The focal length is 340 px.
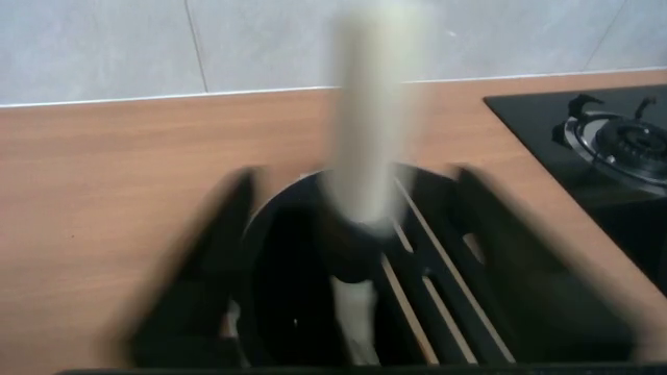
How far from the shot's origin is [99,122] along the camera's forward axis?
19.80 inches

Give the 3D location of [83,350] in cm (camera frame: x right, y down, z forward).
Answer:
(-21.4, 13.7, 28.4)

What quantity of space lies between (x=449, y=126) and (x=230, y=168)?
356 mm

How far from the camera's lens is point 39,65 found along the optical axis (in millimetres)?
514

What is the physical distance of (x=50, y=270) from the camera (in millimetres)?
332

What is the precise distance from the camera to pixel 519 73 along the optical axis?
70.5 centimetres

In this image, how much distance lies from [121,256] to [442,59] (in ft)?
2.038

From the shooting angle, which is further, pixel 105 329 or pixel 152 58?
pixel 152 58

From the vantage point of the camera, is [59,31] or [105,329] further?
[59,31]

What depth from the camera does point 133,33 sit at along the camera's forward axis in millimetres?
512

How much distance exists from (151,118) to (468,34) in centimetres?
56.9

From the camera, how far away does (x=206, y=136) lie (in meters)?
0.500

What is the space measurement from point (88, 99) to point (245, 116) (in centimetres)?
27.8

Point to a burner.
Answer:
(616,135)

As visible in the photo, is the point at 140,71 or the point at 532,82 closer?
the point at 140,71

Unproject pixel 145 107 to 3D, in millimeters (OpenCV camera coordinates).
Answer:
(-304, -133, 539)

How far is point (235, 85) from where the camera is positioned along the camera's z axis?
23.78 inches

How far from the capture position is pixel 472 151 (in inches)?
20.39

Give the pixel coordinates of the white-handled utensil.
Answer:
(376, 115)
